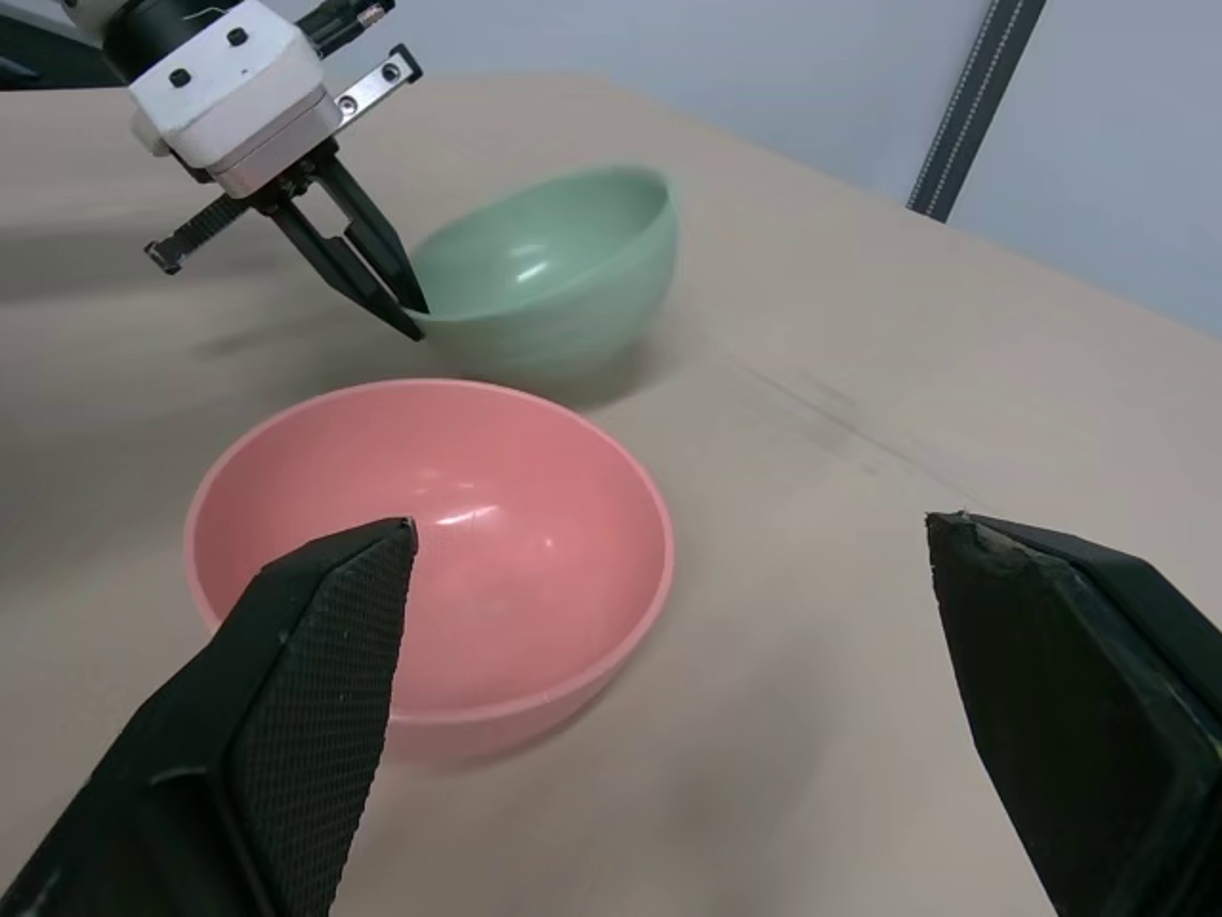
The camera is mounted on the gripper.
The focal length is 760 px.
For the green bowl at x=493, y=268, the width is 11.7 cm.
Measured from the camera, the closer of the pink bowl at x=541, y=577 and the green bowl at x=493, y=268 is the pink bowl.
